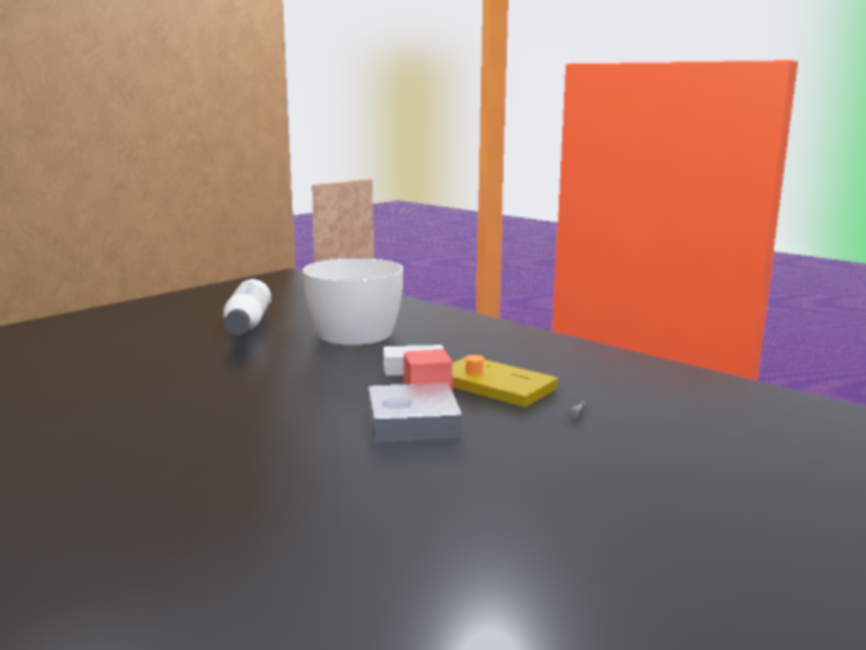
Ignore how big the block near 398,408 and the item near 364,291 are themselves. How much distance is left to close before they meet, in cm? approx. 19 cm
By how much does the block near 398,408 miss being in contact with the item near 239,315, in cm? approx. 26 cm
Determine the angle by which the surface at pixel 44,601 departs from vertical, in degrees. approx. 90 deg
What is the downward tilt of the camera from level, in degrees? approx. 17 deg
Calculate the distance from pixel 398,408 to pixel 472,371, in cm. approx. 13 cm
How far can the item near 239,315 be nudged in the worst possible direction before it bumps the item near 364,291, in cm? approx. 6 cm
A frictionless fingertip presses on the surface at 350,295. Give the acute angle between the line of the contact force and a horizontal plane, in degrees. approx. 4 deg
